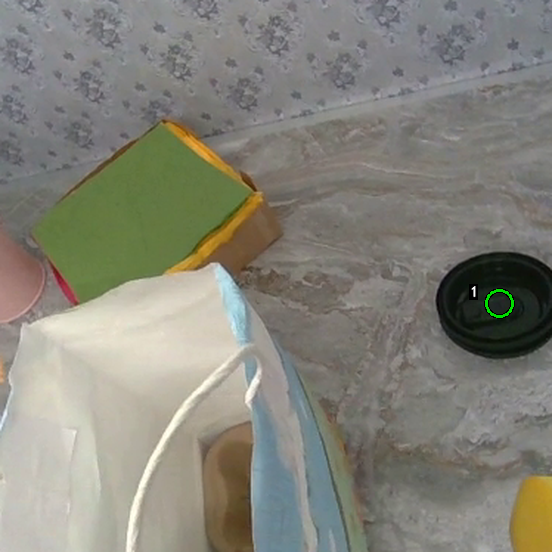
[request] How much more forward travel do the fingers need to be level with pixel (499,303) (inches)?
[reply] 13.6
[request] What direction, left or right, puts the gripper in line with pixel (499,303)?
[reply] right
